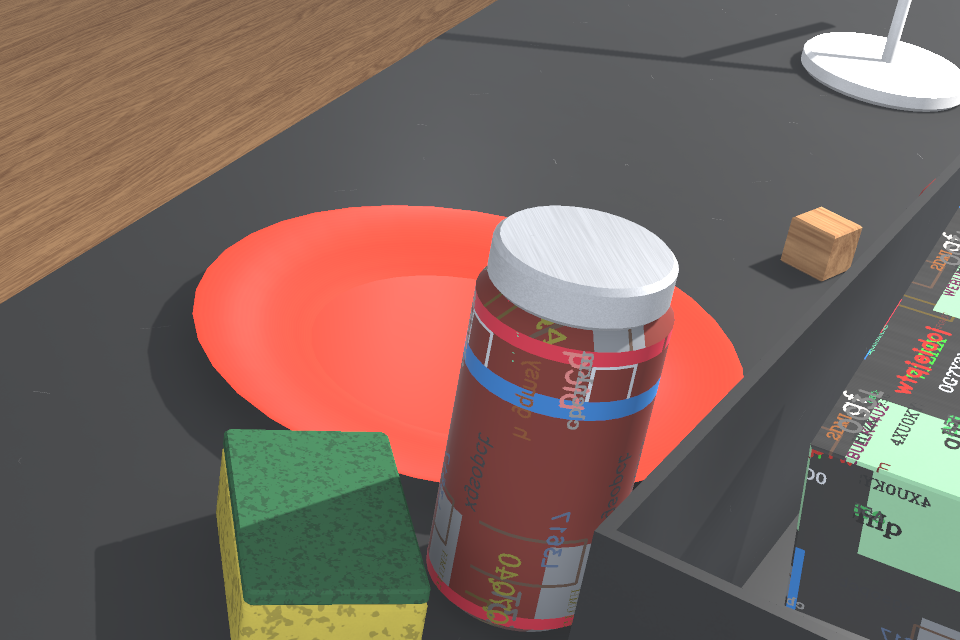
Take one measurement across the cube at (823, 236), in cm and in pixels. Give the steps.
Physical size ≈ 3.4 cm
Edge pixels: (806, 273), (834, 214)
Size in pixels = √((834 − 806)² + (273 − 214)²) = 65 px
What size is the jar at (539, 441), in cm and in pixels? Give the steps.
Physical size ≈ 14.3 cm
Edge pixels: (494, 625), (597, 211)
Size in pixels = √((597 − 494)² + (625 − 211)²) = 427 px
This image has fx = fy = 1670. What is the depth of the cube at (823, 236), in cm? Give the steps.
Distance = focal length × physical size / size in pixels = 1670 × 3.4 / 65 = 87.4 cm
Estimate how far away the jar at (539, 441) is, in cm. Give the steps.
Distance = focal length × physical size / size in pixels = 1670 × 14.3 / 427 = 55.9 cm
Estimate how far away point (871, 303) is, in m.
0.626
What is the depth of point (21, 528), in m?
0.577
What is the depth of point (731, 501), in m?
0.536
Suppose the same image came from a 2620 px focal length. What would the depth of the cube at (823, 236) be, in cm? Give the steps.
Distance = focal length × physical size / size in pixels = 2620 × 3.4 / 65 = 137.0 cm
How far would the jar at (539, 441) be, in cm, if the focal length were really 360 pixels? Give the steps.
Distance = focal length × physical size / size in pixels = 360 × 14.3 / 427 = 12.1 cm
